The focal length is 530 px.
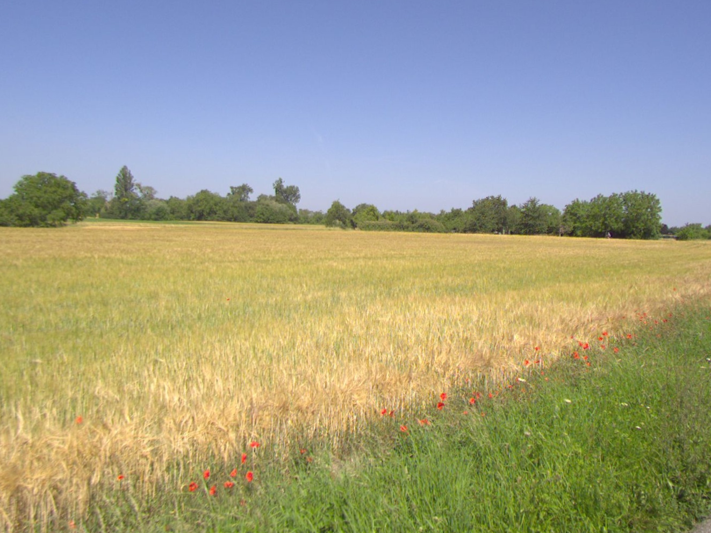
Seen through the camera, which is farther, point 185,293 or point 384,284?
point 384,284

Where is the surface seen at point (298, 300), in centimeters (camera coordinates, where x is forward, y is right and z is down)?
(1207, -128, 74)

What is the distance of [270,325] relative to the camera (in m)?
8.23

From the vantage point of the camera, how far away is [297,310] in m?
10.9

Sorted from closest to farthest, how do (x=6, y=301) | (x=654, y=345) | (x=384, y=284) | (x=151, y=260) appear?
1. (x=654, y=345)
2. (x=6, y=301)
3. (x=384, y=284)
4. (x=151, y=260)

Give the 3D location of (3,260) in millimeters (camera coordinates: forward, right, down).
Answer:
(18445, -12197, -209)

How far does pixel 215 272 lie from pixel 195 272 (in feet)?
2.16

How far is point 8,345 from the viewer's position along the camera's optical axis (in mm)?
7401

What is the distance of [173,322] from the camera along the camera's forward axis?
9.06 meters

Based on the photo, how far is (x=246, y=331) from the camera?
27.0 ft

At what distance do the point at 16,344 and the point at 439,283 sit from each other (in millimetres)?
11443

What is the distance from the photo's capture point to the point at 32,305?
33.5ft

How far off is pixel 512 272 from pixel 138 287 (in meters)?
13.7

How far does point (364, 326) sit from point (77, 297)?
608 cm

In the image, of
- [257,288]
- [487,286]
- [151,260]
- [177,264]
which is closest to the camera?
[257,288]

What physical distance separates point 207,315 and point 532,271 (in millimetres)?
15621

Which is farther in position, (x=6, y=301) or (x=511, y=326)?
(x=6, y=301)

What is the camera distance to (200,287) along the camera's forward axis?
1364cm

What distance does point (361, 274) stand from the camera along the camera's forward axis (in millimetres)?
17740

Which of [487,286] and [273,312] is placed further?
[487,286]

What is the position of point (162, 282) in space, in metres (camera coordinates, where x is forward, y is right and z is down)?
(14.15, -5.11, 0.42)

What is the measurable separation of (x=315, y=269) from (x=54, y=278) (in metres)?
8.03

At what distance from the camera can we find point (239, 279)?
1547 centimetres
